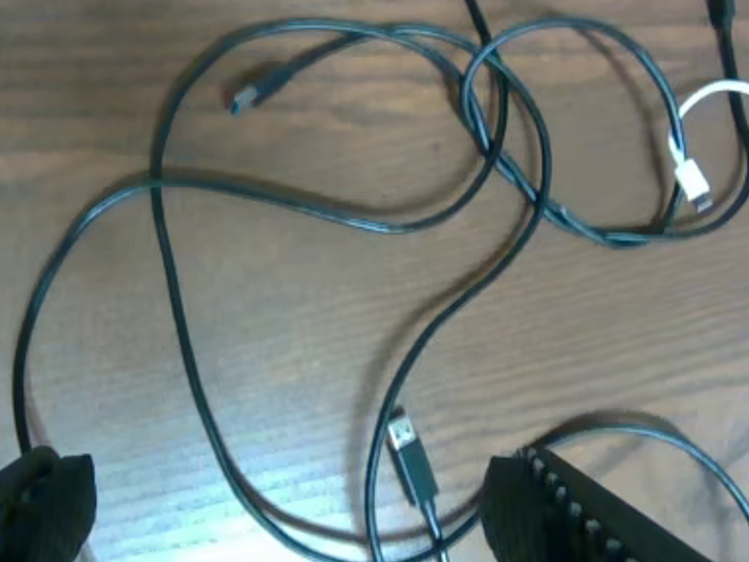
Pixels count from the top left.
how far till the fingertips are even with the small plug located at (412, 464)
around 149 mm

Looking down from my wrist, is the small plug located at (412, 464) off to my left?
no

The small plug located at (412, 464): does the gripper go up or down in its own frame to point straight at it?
down

